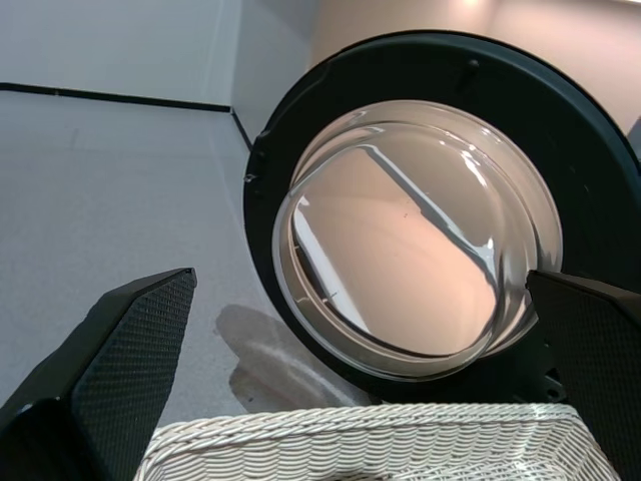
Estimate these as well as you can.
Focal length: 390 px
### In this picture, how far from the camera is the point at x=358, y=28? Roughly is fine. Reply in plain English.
About 73 centimeters from the camera.

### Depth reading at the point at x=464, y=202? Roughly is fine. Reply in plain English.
34 centimeters or so.

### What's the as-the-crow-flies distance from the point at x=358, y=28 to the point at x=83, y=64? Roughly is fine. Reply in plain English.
I'd say 105 centimeters.

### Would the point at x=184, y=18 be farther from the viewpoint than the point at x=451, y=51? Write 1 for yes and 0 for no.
1

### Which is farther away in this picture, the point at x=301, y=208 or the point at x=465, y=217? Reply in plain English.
The more distant is the point at x=301, y=208.

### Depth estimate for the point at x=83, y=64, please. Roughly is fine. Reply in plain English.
Approximately 130 centimeters.

